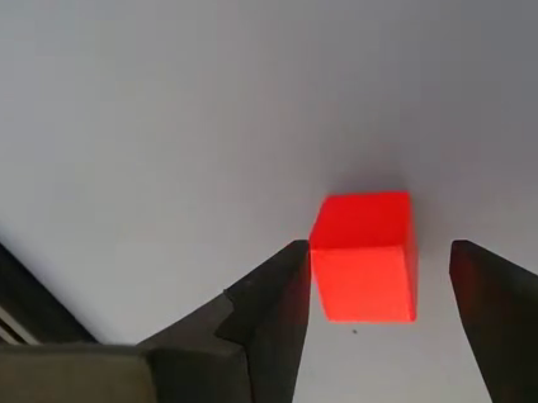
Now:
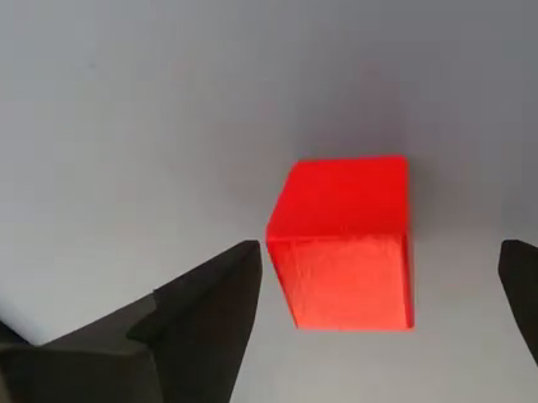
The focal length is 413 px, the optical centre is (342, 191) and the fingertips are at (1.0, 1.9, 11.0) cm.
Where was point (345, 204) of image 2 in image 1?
[364, 227]
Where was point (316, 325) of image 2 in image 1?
[343, 318]
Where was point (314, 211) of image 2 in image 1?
[341, 231]
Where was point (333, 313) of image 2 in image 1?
[355, 309]
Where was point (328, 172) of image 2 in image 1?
[351, 204]
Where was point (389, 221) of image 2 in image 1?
[395, 237]
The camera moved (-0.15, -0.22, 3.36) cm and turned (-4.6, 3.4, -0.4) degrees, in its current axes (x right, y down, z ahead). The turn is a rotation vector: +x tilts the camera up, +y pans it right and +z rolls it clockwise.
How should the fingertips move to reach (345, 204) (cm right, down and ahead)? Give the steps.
In image 1: (364, 227)
Lens distortion: small, but the parallax is too slight for a reliable depth
Depth: about 9.0 cm
Right of the camera = (x - centre x) * depth / focal length = (345 - 342) * 9.0 / 413 = 0.1 cm
Down from the camera = (y - centre y) * depth / focal length = (204 - 191) * 9.0 / 413 = 0.3 cm
From the fingertips = (right, down, depth) - fingertips = (0.1, 0.3, 9.0) - (1.0, 1.9, 11.0) = (-0.9, -1.6, -2.0) cm
Would the fingertips close on that exact spot? no
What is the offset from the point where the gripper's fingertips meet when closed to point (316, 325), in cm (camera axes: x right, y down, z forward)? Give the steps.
In image 1: (343, 318)
Lens distortion: small
Without the rotation = (343, 318) rotated by (4.6, -3.4, 0.4) degrees = (318, 283)
Shift in y = 283 - 325 = -42 px
Pixels from centre = 283 - 191 = 92 px
Depth = (focal length * move down - pixels from centre * move ahead) / shift = (413 * (-0.22) - 92 * 3.36) / (-42) = (-90.86 - 309.12) / (-42) = -399.98 / (-42) = 9.5 cm
Right of the camera = (x - centre x) * depth / focal length = (316 - 342) * 9.5 / 413 = -0.6 cm
Down from the camera = (y - centre y) * depth / focal length = (325 - 191) * 9.5 / 413 = 3.1 cm
From the fingertips = (right, down, depth) - fingertips = (-0.6, 3.1, 9.5) - (1.0, 1.9, 11.0) = (-1.6, 1.2, -1.5) cm
Would the fingertips close on that exact spot? yes
